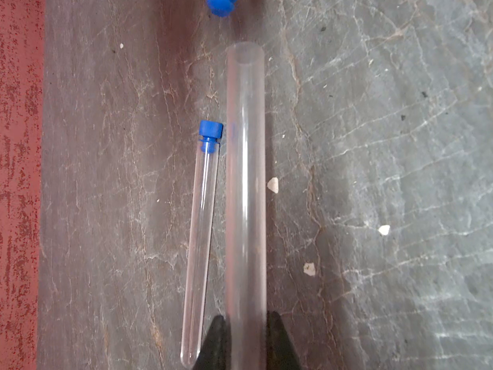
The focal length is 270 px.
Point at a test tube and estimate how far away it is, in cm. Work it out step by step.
Pixel: (210, 130)
Edges: (186, 367), (211, 121)
Apparent size = √((211 - 186)² + (367 - 121)²) = 247 px
Actual size ≈ 16.4 cm
Depth = focal length · actual size / apparent size = 270 · 16.4 / 247 = 17.9 cm
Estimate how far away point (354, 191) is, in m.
0.132
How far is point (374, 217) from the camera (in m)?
0.126
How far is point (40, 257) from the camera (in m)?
0.438
